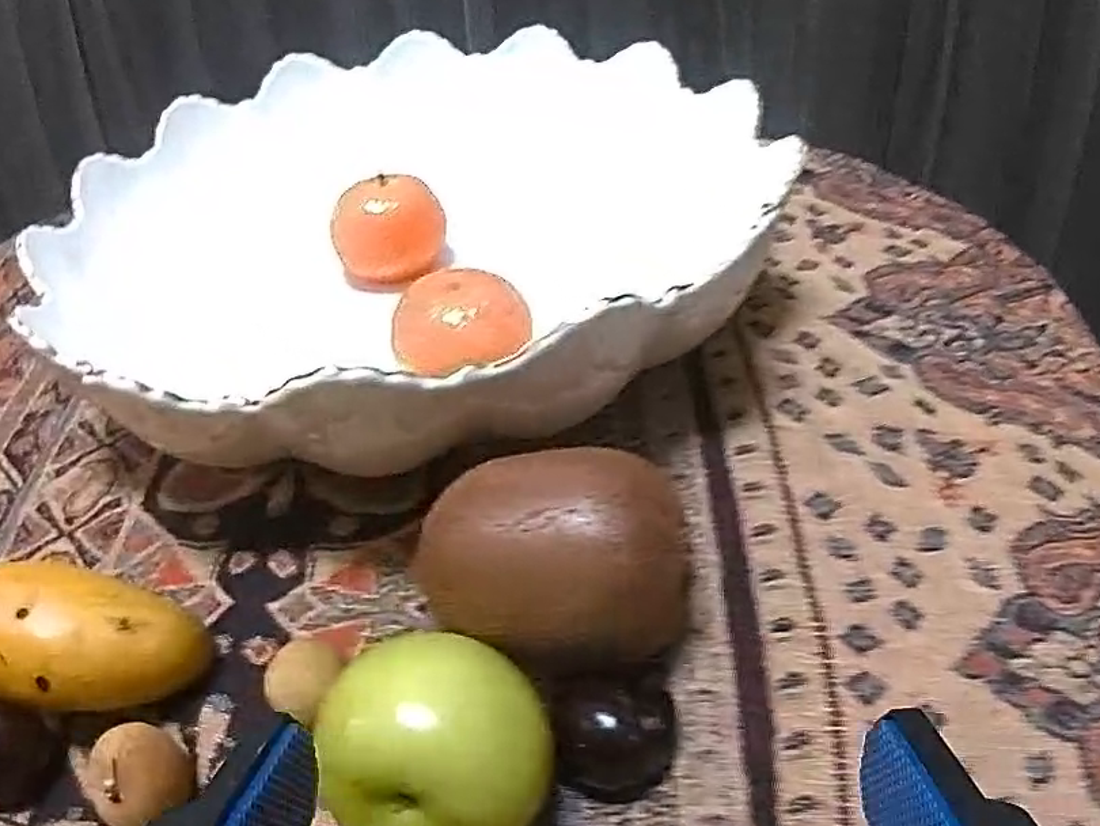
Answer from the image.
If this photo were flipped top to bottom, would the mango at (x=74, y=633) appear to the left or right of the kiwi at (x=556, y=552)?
Left
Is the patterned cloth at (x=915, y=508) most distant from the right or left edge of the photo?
Left
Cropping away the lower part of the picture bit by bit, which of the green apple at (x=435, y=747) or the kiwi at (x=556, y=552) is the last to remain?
The kiwi
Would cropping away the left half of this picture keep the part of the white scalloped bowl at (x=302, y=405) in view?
No
